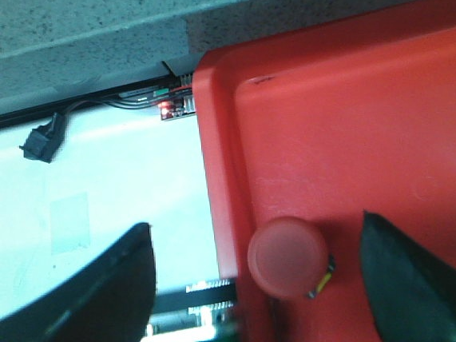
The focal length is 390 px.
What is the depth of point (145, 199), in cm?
28.7
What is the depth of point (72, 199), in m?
0.297
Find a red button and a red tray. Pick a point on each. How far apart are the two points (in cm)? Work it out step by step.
Red button: pixel (287, 256), depth: about 18.2 cm
Red tray: pixel (399, 118), depth: about 27.1 cm
Difference across the image: about 10.9 cm
Depth difference = 27.1 - 18.2 = 8.9 cm
Straight-line distance = sqrt(difference across the image^2 + depth difference^2) = sqrt(10.9^2 + 8.9^2) = 14.1 cm
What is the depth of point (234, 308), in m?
0.194
